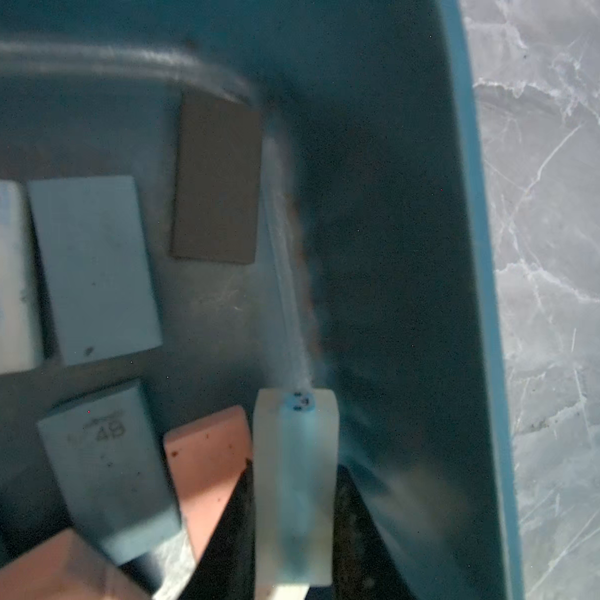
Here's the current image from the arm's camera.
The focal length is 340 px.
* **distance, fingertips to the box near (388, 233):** 69 millimeters
